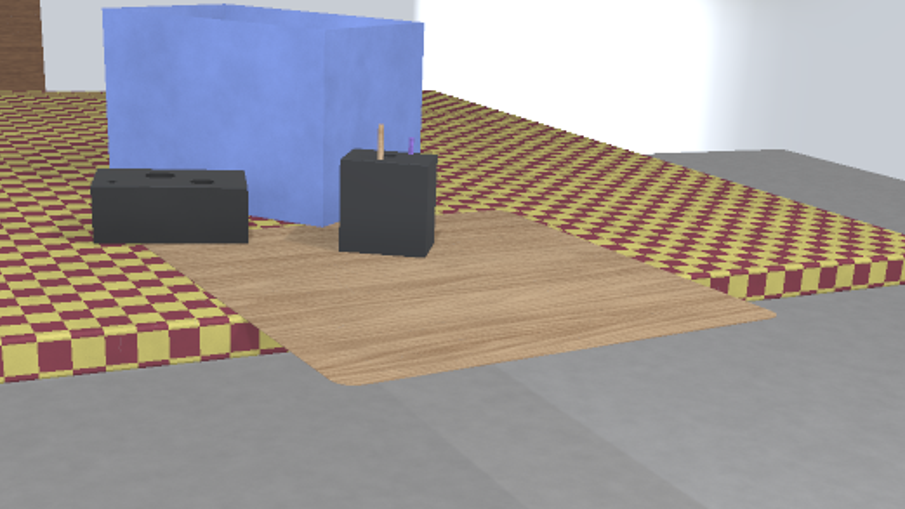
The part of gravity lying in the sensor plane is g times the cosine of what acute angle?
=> 14°
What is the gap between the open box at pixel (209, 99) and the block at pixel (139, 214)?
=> 30 millimetres
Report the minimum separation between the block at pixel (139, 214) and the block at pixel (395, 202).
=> 77 millimetres
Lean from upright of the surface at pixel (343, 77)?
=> 0°
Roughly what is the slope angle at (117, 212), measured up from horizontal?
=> 90°
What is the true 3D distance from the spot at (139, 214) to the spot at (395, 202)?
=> 209 millimetres
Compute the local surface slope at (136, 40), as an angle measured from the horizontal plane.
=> 90°
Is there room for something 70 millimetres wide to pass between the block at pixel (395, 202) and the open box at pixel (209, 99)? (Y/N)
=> N
